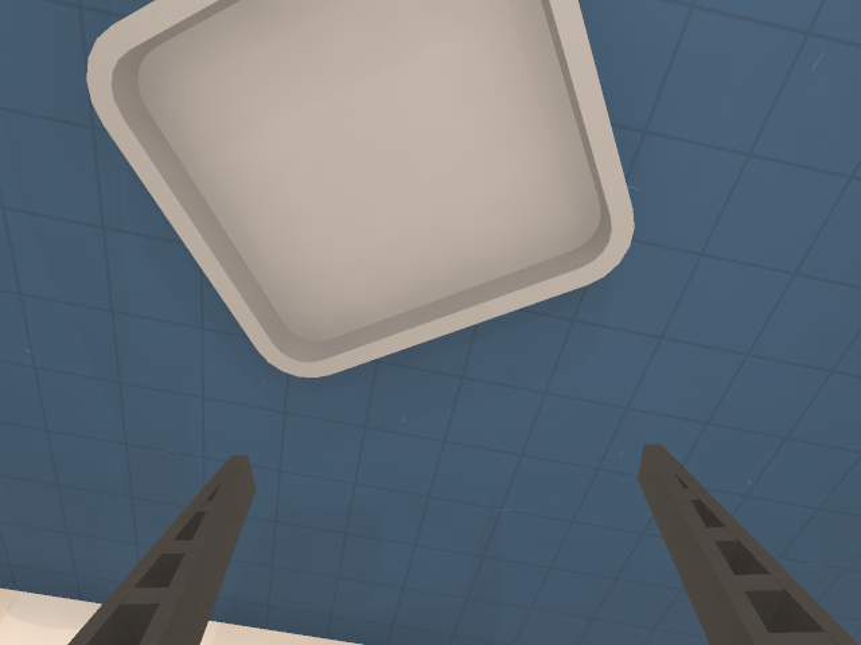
Between the surface at (677, 422) and the tray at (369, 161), my fingertips are closest to the tray.
From the lens, the surface at (415, 147) is about 20.4cm away.
In the end effector frame, the vertical misalignment between the approach axis and the surface at (415, 147) is 6.1cm up.
Relative to the gripper, the surface at (747, 122) is on the right.
Counting only the direction the gripper points, the surface at (747, 122) is ahead of the jaw tips by 10.4cm.
